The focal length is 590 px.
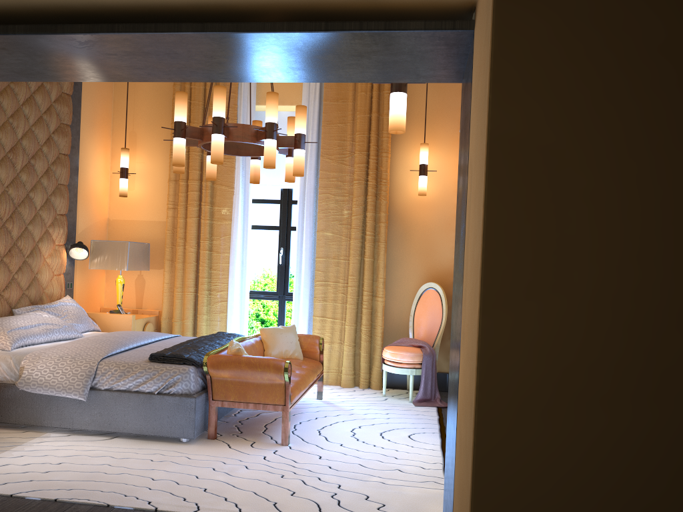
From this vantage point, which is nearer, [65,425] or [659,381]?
[659,381]

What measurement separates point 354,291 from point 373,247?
494 millimetres

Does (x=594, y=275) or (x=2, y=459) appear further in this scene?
(x=2, y=459)

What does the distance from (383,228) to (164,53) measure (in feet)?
12.9

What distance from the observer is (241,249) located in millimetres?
6439

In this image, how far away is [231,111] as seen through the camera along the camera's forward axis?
6.38 meters

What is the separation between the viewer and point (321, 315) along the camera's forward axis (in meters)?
6.27

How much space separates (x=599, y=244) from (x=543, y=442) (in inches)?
20.1

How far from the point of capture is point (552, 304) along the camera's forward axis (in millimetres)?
1472

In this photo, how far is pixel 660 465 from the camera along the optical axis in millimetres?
1440

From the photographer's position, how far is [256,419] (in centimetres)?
478

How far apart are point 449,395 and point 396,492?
43.2 inches

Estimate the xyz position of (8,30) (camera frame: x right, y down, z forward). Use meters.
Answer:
(-1.28, -0.91, 2.26)

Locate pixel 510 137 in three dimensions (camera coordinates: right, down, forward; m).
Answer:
(0.43, -0.33, 1.49)

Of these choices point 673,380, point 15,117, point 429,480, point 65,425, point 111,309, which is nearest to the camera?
point 673,380

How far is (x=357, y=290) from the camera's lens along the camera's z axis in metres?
6.16

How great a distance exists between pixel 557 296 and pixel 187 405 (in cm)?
313

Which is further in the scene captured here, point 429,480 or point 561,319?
point 429,480

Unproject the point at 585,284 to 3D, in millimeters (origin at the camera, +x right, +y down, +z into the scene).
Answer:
(605, 39, 1462)

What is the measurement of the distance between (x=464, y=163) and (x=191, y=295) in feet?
15.4

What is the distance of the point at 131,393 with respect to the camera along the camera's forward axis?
409 centimetres

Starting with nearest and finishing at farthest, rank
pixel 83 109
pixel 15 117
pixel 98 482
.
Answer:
pixel 98 482, pixel 15 117, pixel 83 109

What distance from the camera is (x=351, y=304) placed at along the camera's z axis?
614 cm
